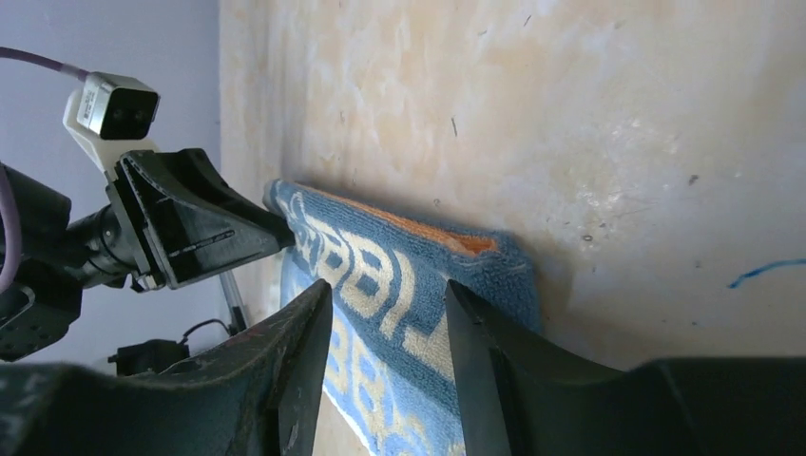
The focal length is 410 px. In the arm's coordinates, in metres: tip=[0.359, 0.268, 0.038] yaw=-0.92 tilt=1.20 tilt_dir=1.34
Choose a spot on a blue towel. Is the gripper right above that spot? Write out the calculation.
Blue towel: pixel (387, 256)
Where the gripper would land: (424, 283)
Error right in the image ~ -0.027 m
Error up in the image ~ 0.007 m
Image right, in the arm's axes = (cos(yaw), sin(yaw)) = (cos(-0.92), sin(-0.92)) = (0.606, -0.796)
Image up, in the arm's axes = (-sin(yaw), cos(yaw)) = (0.796, 0.606)
Move = error right * image right + error up * image up = -0.027 * (0.606, -0.796) + 0.007 * (0.796, 0.606) = (-0.011, 0.026) m
New position = tip + move = (0.359, 0.268) + (-0.011, 0.026) = (0.348, 0.294) m
Distance to move = sqrt((-0.011)**2 + 0.026**2) = 0.028 m
Lined up (within 0.02 m)? 0.028 >= 0.02, so no
